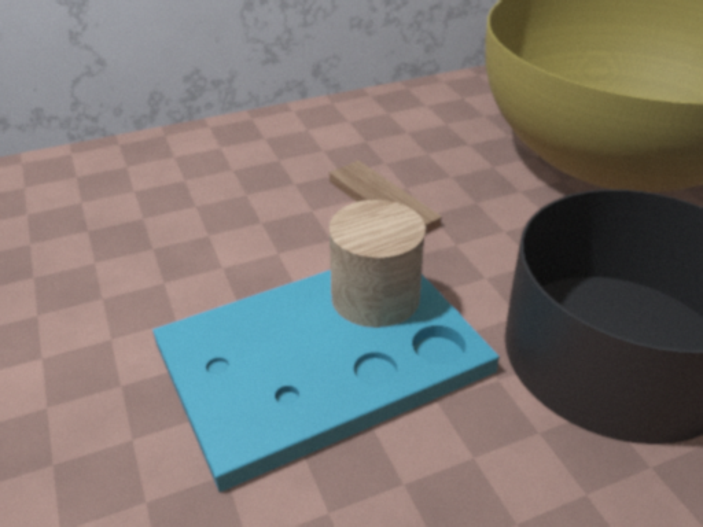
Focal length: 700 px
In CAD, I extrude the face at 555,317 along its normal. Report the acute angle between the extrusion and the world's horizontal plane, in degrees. About 0°.
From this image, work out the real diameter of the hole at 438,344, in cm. About 2.5 cm.
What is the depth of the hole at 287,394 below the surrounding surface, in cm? About 0.5 cm.
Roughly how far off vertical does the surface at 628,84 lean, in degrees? About 47°.
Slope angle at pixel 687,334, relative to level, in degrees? About 0°.
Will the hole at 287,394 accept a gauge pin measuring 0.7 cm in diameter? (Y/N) Y.
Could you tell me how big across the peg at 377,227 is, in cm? About 4.5 cm.
